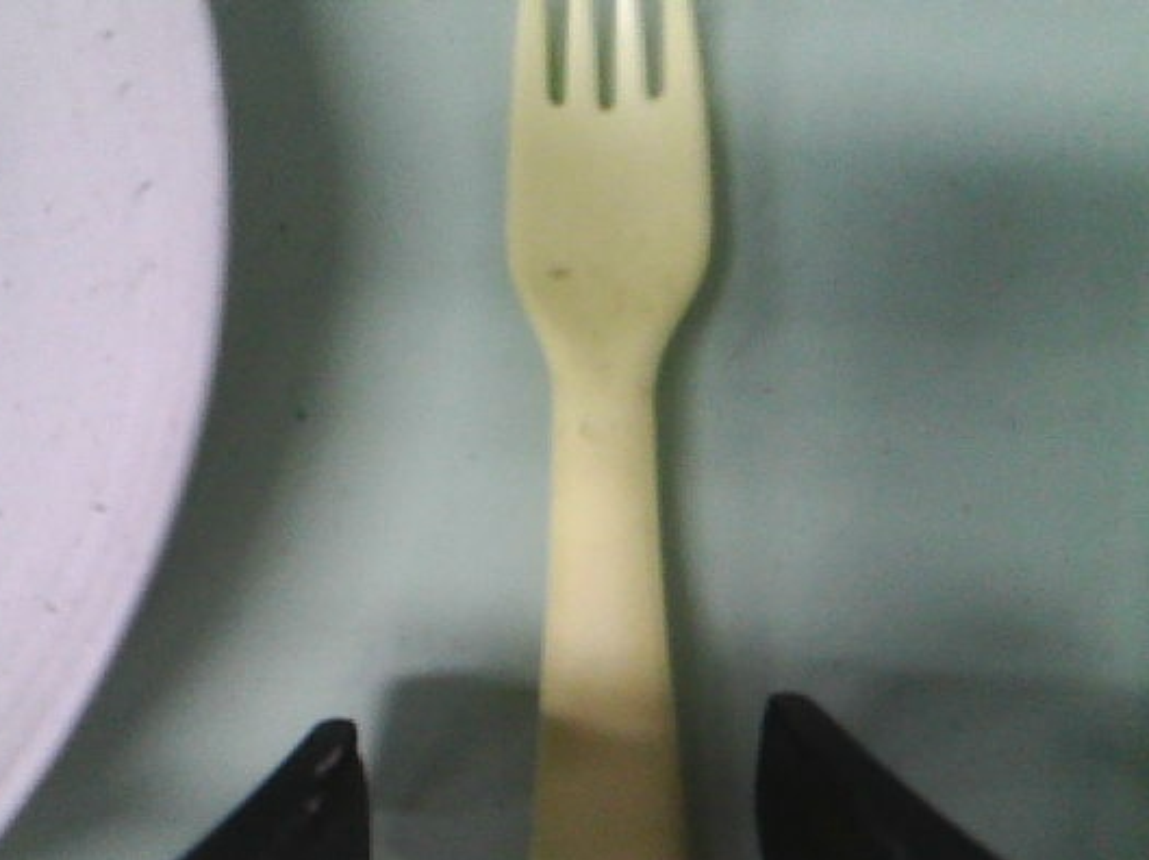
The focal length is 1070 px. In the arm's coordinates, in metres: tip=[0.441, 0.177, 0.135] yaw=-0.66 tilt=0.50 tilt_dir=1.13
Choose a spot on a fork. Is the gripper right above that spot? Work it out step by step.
Fork: pixel (611, 544)
Going straight down, the gripper lands at: (585, 782)
Gap right in the image ≈ 0.004 m
Gap up in the image ≈ 0.027 m
Image right, in the arm's axes = (cos(yaw), sin(yaw)) = (cos(-0.66), sin(-0.66)) = (0.790, -0.613)
Image up, in the arm's axes = (-sin(yaw), cos(yaw)) = (0.613, 0.790)
Move = gap right * image right + gap up * image up = 0.004 * (0.790, -0.613) + 0.027 * (0.613, 0.790) = (0.020, 0.019) m
Target = tip + move = (0.441, 0.177) + (0.020, 0.019) = (0.461, 0.196) m
Distance to move = sqrt(0.020^2 + 0.019^2) = 0.028 m
Lined up (within 0.02 m)? 0.028 >= 0.02, so no
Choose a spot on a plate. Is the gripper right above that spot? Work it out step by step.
Plate: pixel (18, 411)
Going straight down, the gripper lands at: (585, 782)
Gap right in the image ≈ -0.071 m
Gap up in the image ≈ 0.046 m
Image right, in the arm's axes = (cos(yaw), sin(yaw)) = (cos(-0.66), sin(-0.66)) = (0.790, -0.613)
Image up, in the arm's axes = (-sin(yaw), cos(yaw)) = (0.613, 0.790)
Move = gap right * image right + gap up * image up = -0.071 * (0.790, -0.613) + 0.046 * (0.613, 0.790) = (-0.028, 0.080) m
Target = tip + move = (0.441, 0.177) + (-0.028, 0.080) = (0.413, 0.257) m
Distance to move = sqrt((-0.028)^2 + 0.080^2) = 0.085 m
Lined up (within 0.02 m)? 0.085 >= 0.02, so no
